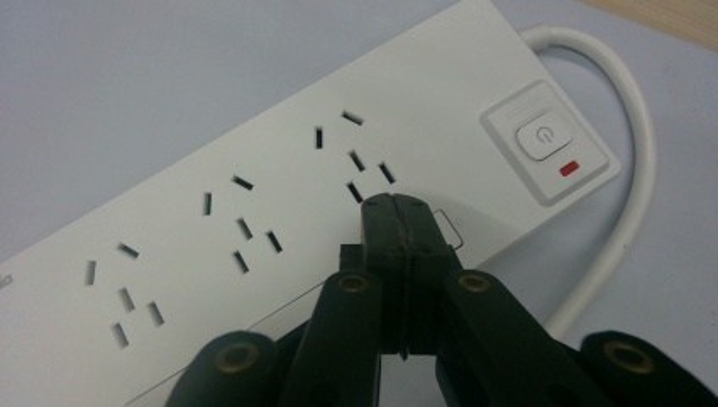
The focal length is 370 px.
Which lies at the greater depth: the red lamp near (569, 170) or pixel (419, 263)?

I'd go with the red lamp near (569, 170).

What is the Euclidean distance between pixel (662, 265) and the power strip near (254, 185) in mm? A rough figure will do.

roughly 157mm

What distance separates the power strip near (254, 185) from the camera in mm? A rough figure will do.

Approximately 127mm.

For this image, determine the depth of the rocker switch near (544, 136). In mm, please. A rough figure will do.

It's 125mm away.

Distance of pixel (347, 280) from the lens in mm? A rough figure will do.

Around 74mm.

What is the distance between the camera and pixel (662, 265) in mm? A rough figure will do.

141mm or so.

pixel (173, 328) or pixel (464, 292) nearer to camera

I'd say pixel (464, 292).

